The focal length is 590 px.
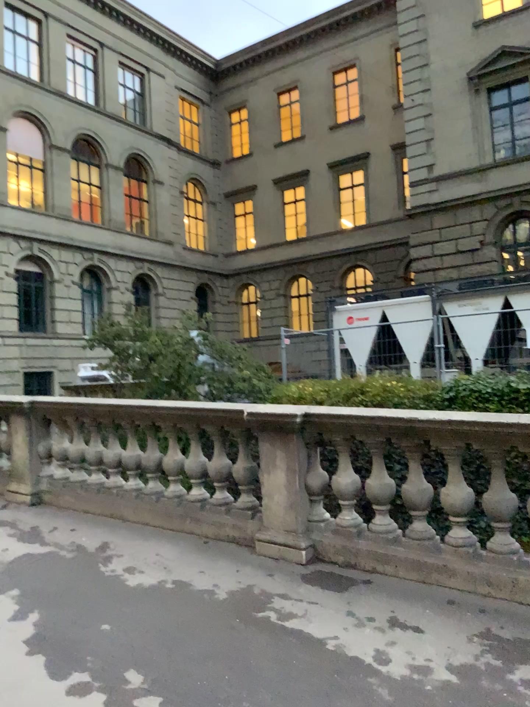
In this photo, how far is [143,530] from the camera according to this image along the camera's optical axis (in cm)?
493

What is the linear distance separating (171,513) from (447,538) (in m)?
2.33

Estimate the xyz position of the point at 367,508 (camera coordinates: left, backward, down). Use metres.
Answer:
(-0.70, -4.00, 1.10)

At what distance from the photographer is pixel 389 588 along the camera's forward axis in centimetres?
361

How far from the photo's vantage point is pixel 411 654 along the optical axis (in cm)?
285

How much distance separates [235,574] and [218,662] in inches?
41.5

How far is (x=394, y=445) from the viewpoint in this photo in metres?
3.83

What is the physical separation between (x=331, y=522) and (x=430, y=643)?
1235 mm

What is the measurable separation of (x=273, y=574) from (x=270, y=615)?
0.58m

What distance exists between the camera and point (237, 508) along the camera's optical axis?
15.6ft

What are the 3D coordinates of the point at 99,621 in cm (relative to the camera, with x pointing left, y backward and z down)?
(92, -330, 155)

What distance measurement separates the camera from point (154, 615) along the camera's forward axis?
132 inches

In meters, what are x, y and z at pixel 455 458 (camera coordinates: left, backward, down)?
(-1.17, -3.61, 0.69)

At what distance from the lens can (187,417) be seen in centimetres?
482

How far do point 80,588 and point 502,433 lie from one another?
2789mm

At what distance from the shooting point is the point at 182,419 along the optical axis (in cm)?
487

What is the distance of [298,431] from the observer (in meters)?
4.21
